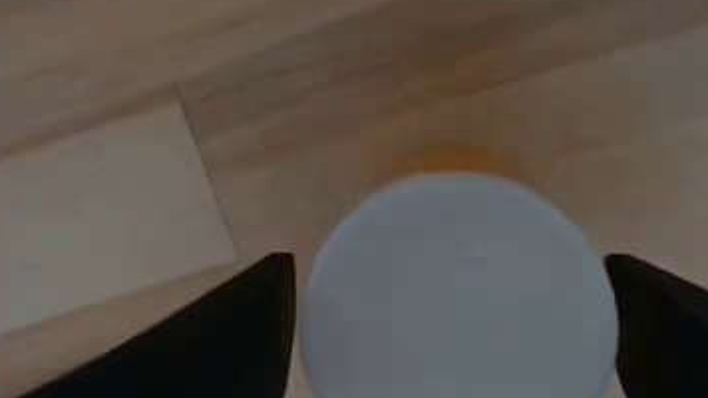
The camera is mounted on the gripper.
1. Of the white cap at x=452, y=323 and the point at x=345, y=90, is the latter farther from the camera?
Yes.
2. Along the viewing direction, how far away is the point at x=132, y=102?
Approx. 16.1 centimetres.
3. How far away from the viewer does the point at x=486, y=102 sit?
Approx. 15.0 centimetres.
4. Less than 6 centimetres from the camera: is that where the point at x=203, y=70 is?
No.
